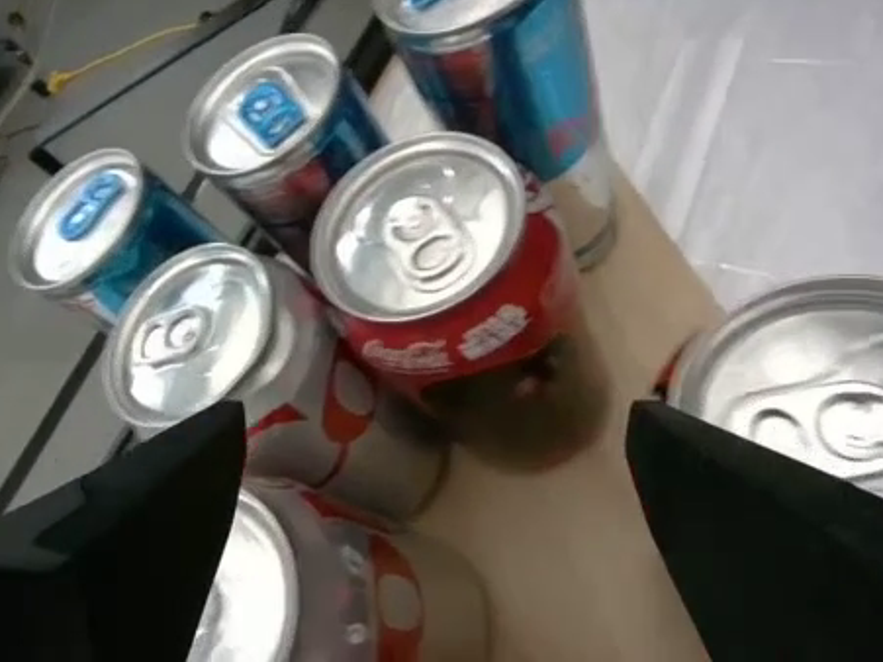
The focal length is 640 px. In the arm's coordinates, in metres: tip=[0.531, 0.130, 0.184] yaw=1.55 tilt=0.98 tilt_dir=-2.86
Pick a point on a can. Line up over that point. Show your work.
Can: at (282, 130)
Spot straight below the gripper: (565, 566)
Offset right in the image ≈ -0.037 m
Offset up in the image ≈ 0.090 m
Image right, in the arm's axes = (cos(yaw), sin(yaw)) = (cos(1.55), sin(1.55)) = (0.021, 1.000)
Image up, in the arm's axes = (-sin(yaw), cos(yaw)) = (-1.000, 0.021)
Move = offset right · image right + offset up · image up = -0.037 · (0.021, 1.000) + 0.090 · (-1.000, 0.021) = (-0.091, -0.035) m
Goal = tip + move = (0.531, 0.130) + (-0.091, -0.035) = (0.440, 0.095) m
Distance to move = √((-0.091)² + (-0.035)²) = 0.097 m
Lined up before the move (within 0.02 m)? 0.097 ≥ 0.02, so no
